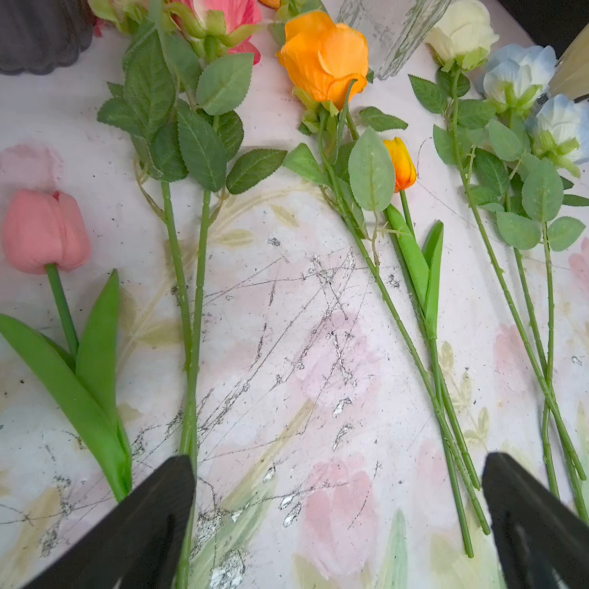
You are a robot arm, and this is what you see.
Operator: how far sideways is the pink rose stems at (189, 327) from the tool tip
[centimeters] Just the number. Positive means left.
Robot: 9.7
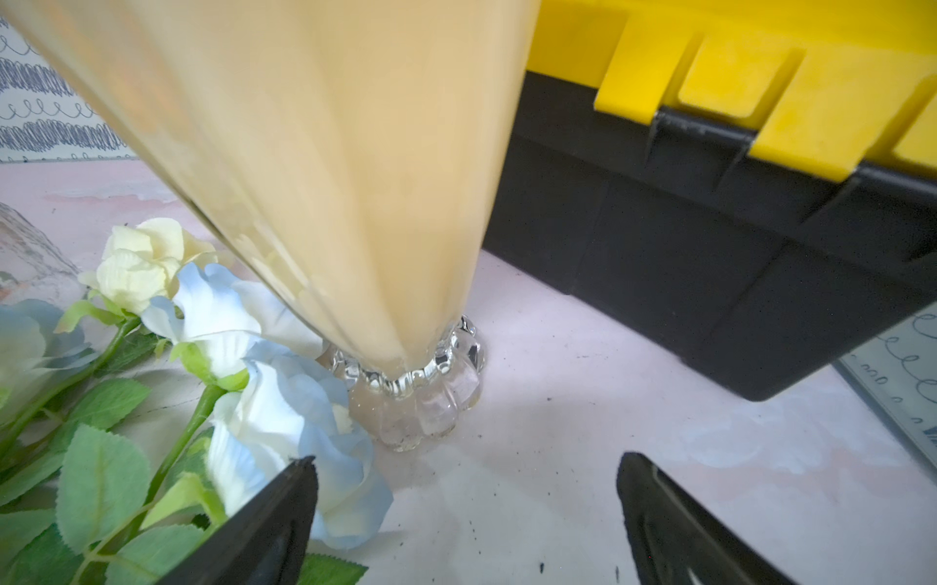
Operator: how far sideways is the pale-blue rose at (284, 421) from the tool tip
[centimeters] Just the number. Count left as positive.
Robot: 6.6
